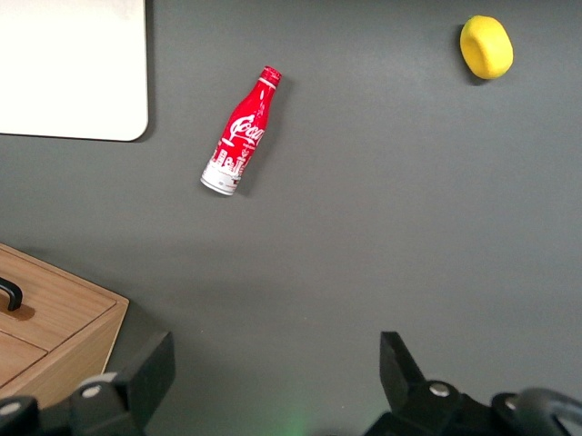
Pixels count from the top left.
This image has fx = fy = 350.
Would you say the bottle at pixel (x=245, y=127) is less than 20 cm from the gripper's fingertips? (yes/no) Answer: no
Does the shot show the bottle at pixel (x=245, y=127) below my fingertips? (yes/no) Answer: no
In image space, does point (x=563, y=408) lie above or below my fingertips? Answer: below
